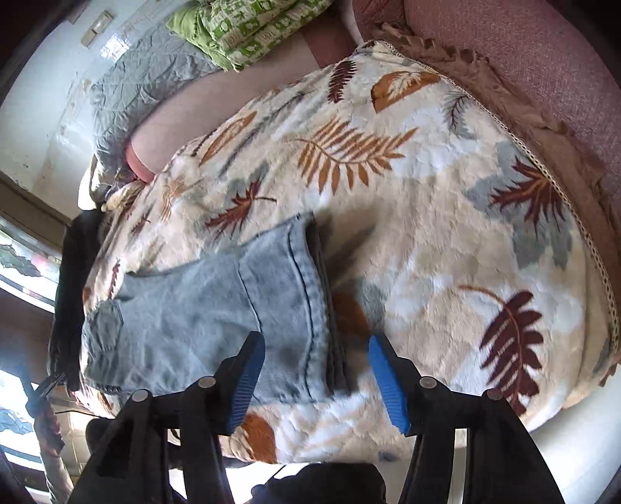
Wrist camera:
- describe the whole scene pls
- A folded grey denim garment lies on a cream quilted cover printed with brown, orange and grey leaves. Behind it are pinkish upholstery, a grey quilted item and a green patterned cloth against a pale wall. Two black gripper fingers with blue pads reach in from the bottom edge.
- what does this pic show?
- A black gripper with blue pads in front of a folded grey denim garment on a leaf-patterned quilted cover.
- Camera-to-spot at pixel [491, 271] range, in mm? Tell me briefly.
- Roughly 146 millimetres.
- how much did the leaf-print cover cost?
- can't tell from the photo
